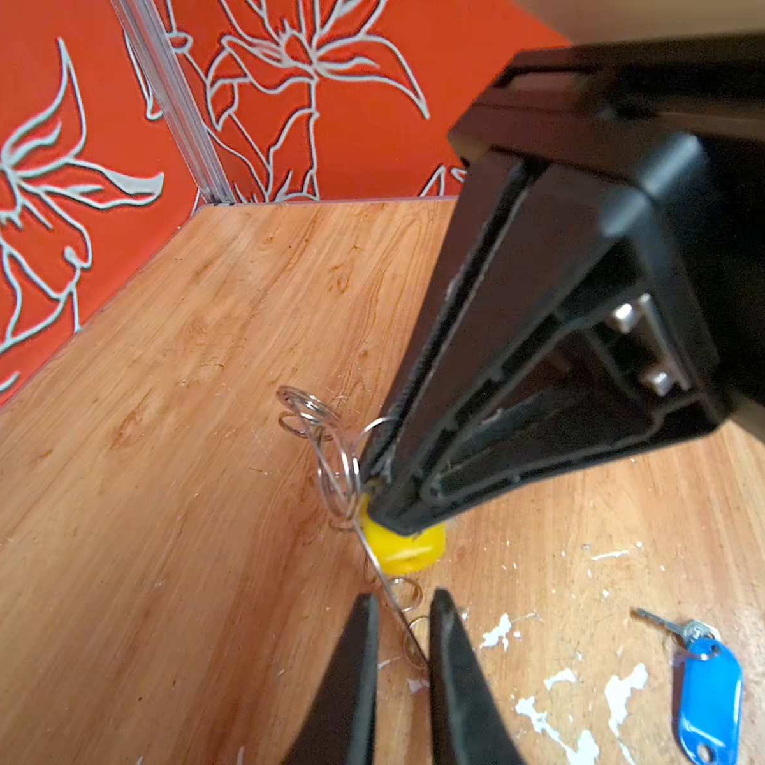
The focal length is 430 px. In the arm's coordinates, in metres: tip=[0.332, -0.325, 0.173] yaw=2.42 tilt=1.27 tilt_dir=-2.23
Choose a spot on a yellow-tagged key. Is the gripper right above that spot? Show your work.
Yellow-tagged key: pixel (407, 549)
Going straight down, the gripper lands at: (460, 733)
Gap right in the picture ≈ 0.001 m
Gap up in the picture ≈ 0.018 m
Picture right, in the arm's axes = (cos(yaw), sin(yaw)) = (cos(2.42), sin(2.42)) = (-0.751, 0.661)
Picture up, in the arm's axes = (-sin(yaw), cos(yaw)) = (-0.661, -0.751)
Move = gap right × picture right + gap up × picture up = 0.001 × (-0.751, 0.661) + 0.018 × (-0.661, -0.751) = (-0.013, -0.013) m
New position = tip + move = (0.332, -0.325) + (-0.013, -0.013) = (0.319, -0.338) m
Distance to move = √((-0.013)² + (-0.013)²) = 0.018 m
Lined up (within 0.02 m)? 0.018 < 0.02, so yes
